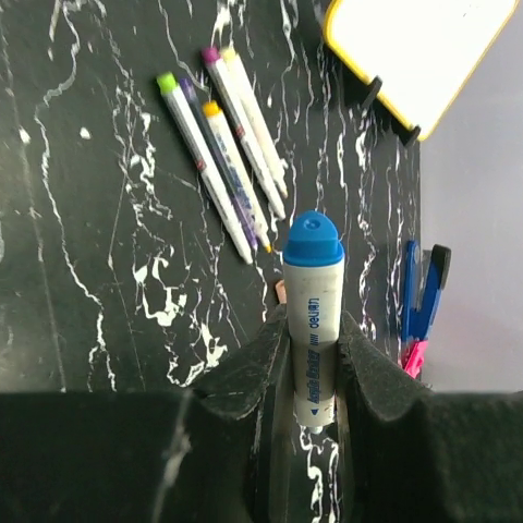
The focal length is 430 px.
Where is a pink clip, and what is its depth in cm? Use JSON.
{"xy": [416, 360], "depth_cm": 67.4}
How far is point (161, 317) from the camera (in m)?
0.240
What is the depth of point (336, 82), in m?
0.411
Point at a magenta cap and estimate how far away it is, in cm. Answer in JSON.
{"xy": [210, 55], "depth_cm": 25.2}
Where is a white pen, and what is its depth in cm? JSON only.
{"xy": [171, 92], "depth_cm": 22.6}
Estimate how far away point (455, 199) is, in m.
0.701
